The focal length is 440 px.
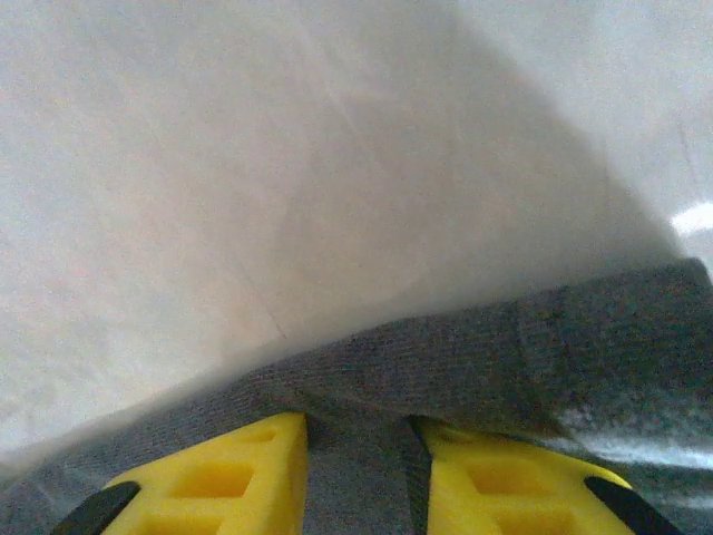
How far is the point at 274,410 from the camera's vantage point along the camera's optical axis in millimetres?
91

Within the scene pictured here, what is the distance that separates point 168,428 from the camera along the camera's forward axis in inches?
4.12

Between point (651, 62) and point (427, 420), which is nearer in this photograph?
point (651, 62)

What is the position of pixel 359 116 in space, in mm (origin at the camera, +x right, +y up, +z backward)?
(1, 21, -59)

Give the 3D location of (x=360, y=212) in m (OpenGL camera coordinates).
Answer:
(0.001, 0.009, -0.067)

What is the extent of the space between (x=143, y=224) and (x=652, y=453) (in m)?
0.090

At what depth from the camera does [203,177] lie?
0.070 m

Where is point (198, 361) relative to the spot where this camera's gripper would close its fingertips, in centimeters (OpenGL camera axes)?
(-3.5, 1.5, -0.2)

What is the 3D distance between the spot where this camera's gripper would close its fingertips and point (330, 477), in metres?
0.014

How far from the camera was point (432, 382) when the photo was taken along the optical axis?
72mm

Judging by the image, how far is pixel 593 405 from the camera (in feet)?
0.206

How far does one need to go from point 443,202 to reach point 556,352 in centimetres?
2.8

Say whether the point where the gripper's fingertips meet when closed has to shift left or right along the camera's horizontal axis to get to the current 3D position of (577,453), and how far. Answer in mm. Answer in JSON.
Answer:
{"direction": "right", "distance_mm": 34}

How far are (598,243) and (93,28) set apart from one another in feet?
0.254

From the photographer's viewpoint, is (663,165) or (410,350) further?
(410,350)

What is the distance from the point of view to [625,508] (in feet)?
0.183

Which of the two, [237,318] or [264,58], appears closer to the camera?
[264,58]

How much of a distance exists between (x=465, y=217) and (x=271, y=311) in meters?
0.040

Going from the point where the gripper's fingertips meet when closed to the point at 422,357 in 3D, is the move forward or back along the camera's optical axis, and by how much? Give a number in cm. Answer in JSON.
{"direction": "back", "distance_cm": 1.9}

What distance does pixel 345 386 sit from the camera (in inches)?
3.16

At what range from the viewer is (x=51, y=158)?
74 millimetres

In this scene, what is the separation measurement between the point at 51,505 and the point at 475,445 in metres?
0.138

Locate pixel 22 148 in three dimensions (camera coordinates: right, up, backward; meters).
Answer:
(-0.056, 0.021, -0.074)

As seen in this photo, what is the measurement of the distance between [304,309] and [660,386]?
0.183ft

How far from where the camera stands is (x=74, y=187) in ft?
0.251
